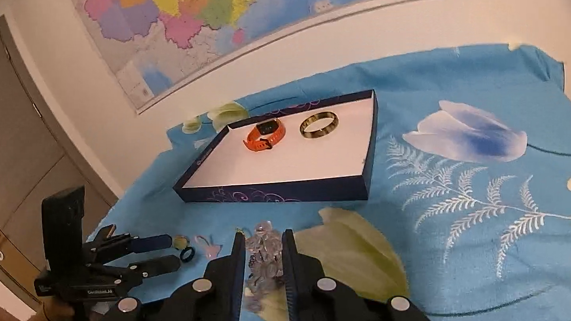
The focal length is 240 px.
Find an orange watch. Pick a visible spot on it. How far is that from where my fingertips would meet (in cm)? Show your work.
Where the fingertips would meet: at (264, 246), depth ≈ 12.9 cm
Orange watch: at (263, 140), depth ≈ 37.7 cm
Forward = object depth - fingertip depth = 37.7 - 12.9 = 24.8 cm
Right of the fingertips ≈ 0.1 cm
Down from the fingertips ≈ -9.8 cm
Straight-line distance = √(forward² + right² + down²) = √(24.8² + 0.1² + (-9.8)²) = 26.7 cm
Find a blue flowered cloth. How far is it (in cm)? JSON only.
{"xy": [437, 171], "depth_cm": 19.1}
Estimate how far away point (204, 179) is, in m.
0.40
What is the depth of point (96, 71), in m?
0.69
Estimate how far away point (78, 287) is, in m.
0.16
